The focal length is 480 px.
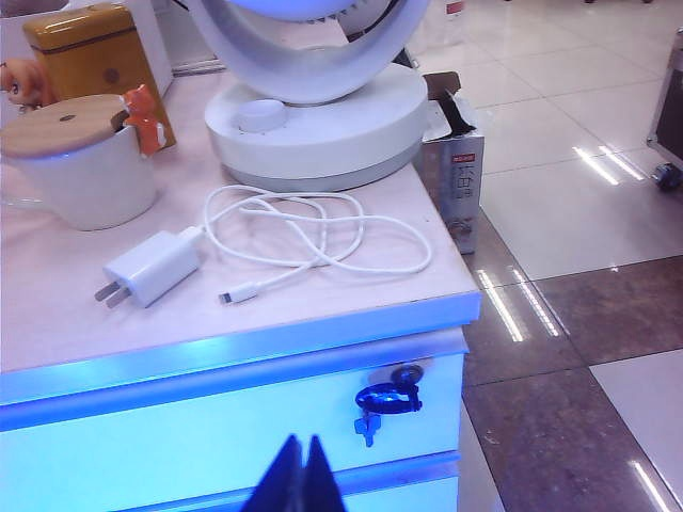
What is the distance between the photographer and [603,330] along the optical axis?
123.8 cm

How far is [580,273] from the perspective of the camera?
1410 mm

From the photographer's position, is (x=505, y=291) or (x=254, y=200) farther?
(x=505, y=291)

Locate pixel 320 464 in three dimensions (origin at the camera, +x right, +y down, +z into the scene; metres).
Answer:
(-0.005, 0.037, 0.087)

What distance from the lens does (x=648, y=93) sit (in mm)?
2363

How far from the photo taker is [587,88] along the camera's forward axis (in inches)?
98.08

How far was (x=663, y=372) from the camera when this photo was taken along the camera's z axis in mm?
1116

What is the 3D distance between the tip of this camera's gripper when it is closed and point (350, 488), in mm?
368

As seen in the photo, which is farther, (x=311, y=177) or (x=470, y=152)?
(x=470, y=152)

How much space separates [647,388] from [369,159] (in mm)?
1025

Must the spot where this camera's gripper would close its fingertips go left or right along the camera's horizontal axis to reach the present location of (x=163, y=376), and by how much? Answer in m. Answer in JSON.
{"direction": "left", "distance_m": 0.105}

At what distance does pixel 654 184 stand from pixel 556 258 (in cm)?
59.0

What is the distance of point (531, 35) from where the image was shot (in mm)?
3281

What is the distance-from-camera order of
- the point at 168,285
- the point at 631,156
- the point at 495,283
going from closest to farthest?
the point at 168,285 → the point at 495,283 → the point at 631,156

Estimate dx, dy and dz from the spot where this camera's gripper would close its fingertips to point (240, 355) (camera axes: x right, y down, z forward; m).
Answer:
(-0.057, 0.026, 0.205)

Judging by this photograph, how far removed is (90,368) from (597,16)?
4142 mm

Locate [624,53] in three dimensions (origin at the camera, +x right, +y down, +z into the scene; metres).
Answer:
(1.603, -1.161, 2.816)

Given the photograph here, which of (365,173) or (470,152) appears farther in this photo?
(470,152)

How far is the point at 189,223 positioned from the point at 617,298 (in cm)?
126.9

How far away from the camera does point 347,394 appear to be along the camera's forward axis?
0.347 m

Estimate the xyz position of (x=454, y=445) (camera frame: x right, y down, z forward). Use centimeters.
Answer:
(8.9, 15.9, 40.6)

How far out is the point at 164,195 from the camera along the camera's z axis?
0.433 m

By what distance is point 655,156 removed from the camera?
1.885 m

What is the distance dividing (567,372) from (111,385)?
109.0 cm

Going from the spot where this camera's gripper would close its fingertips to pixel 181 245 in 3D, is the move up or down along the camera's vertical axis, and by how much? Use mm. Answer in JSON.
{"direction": "up", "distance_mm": 43}

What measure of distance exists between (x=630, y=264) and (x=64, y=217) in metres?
1.473

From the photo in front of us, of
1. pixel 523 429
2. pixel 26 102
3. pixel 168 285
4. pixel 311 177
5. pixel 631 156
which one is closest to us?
pixel 168 285
